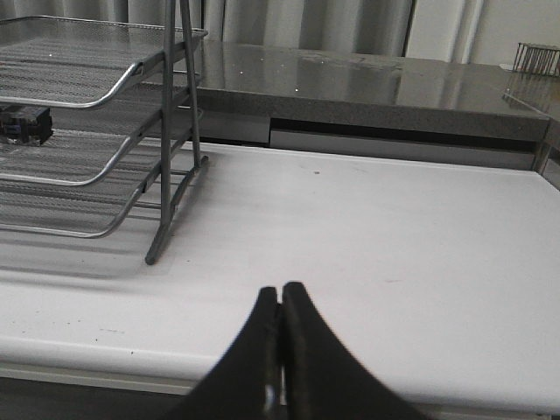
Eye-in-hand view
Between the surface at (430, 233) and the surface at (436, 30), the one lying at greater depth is the surface at (436, 30).
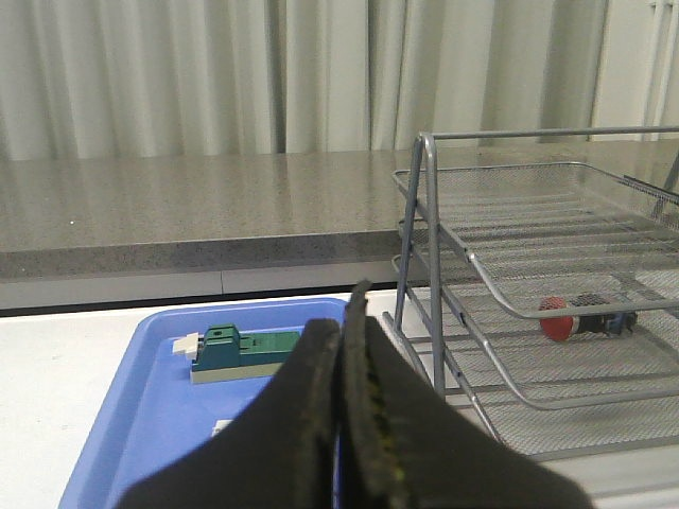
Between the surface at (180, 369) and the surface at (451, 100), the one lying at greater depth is the surface at (451, 100).
